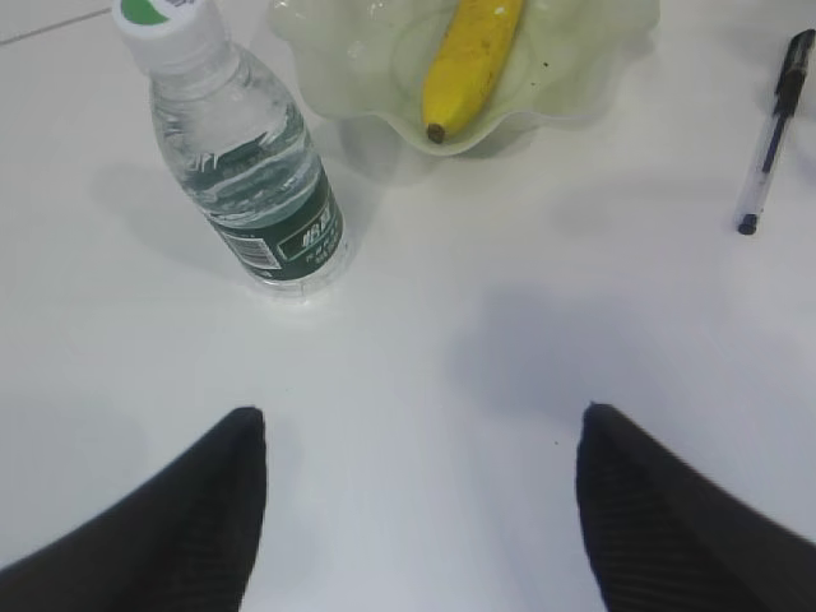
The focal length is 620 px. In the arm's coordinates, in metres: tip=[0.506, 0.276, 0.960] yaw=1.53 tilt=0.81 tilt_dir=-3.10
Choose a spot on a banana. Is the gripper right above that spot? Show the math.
Banana: at (472, 58)
Spot straight below the gripper: (448, 528)
Gap right in the picture ~ 0.019 m
Gap up in the picture ~ 0.248 m
Picture right, in the arm's axes = (cos(yaw), sin(yaw)) = (cos(1.53), sin(1.53)) = (0.041, 0.999)
Picture up, in the arm's axes = (-sin(yaw), cos(yaw)) = (-0.999, 0.041)
Move = gap right * picture right + gap up * picture up = 0.019 * (0.041, 0.999) + 0.248 * (-0.999, 0.041) = (-0.247, 0.029) m
Target = tip + move = (0.506, 0.276) + (-0.247, 0.029) = (0.259, 0.305) m
Length of the move = sqrt((-0.247)**2 + 0.029**2) = 0.249 m
Lined up (within 0.02 m)? 0.249 >= 0.02, so no
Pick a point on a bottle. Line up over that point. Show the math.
Bottle: at (249, 166)
Spot straight below the gripper: (448, 528)
Gap right in the picture ~ -0.073 m
Gap up in the picture ~ 0.123 m
Picture right, in the arm's axes = (cos(yaw), sin(yaw)) = (cos(1.53), sin(1.53)) = (0.041, 0.999)
Picture up, in the arm's axes = (-sin(yaw), cos(yaw)) = (-0.999, 0.041)
Move = gap right * picture right + gap up * picture up = -0.073 * (0.041, 0.999) + 0.123 * (-0.999, 0.041) = (-0.126, -0.068) m
Target = tip + move = (0.506, 0.276) + (-0.126, -0.068) = (0.380, 0.208) m
Length of the move = sqrt((-0.126)**2 + (-0.068)**2) = 0.143 m
Lined up before the move (within 0.02 m)? 0.143 >= 0.02, so no
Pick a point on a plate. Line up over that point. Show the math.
Plate: at (574, 70)
Spot straight below the gripper: (448, 528)
Gap right in the picture ~ 0.081 m
Gap up in the picture ~ 0.258 m
Picture right, in the arm's axes = (cos(yaw), sin(yaw)) = (cos(1.53), sin(1.53)) = (0.041, 0.999)
Picture up, in the arm's axes = (-sin(yaw), cos(yaw)) = (-0.999, 0.041)
Move = gap right * picture right + gap up * picture up = 0.081 * (0.041, 0.999) + 0.258 * (-0.999, 0.041) = (-0.254, 0.091) m
Target = tip + move = (0.506, 0.276) + (-0.254, 0.091) = (0.252, 0.367) m
Length of the move = sqrt((-0.254)**2 + 0.091**2) = 0.270 m
Lined up before the move (within 0.02 m)? 0.270 >= 0.02, so no
